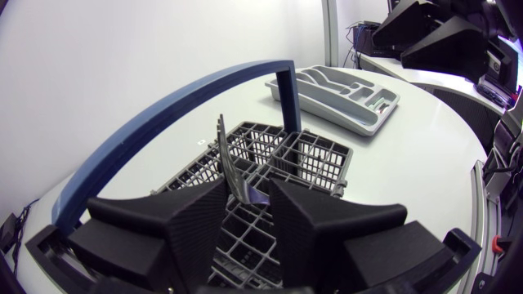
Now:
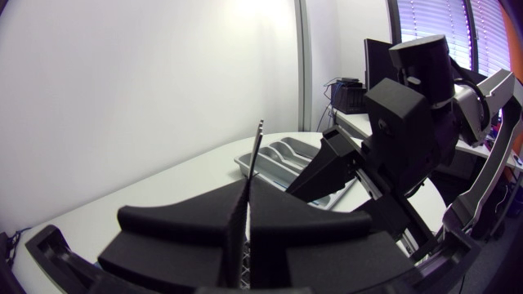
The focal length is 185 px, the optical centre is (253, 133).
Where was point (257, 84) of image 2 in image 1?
[280, 19]
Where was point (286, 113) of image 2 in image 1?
[310, 50]
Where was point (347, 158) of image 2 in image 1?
moved
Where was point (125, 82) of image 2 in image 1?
[140, 15]
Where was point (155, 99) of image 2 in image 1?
[174, 30]
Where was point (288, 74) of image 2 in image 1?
[310, 13]
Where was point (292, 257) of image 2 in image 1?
on the gripper
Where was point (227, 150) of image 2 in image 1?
[254, 82]
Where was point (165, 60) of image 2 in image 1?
out of view
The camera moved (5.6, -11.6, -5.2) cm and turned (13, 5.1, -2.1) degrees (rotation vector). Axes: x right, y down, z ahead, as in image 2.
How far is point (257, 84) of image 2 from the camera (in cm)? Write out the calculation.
Same point in image 1: (280, 19)
Lens distortion: too large to triangulate
Depth by eye ≈ 100.0 cm
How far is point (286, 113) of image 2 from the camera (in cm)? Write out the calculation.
Same point in image 1: (310, 50)
Lens distortion: too large to triangulate
Depth by eye ≈ 124.3 cm
